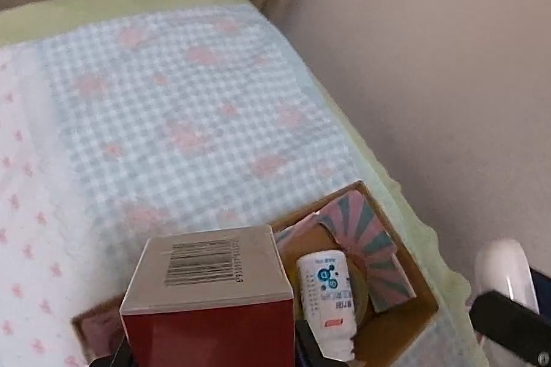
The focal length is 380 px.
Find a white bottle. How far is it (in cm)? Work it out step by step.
Location: (324, 276)
Edges: (302, 310), (353, 303)
Size in pixels = √((353 - 302)² + (310 - 303)²) = 51 px
Actual size ≈ 4.5 cm
Depth = focal length · actual size / size in pixels = 380 · 4.5 / 51 = 33.5 cm
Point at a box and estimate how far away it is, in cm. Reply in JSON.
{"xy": [206, 310], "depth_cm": 8.4}
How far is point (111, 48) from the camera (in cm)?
45.1
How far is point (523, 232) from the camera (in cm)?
49.0
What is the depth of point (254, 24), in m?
0.543
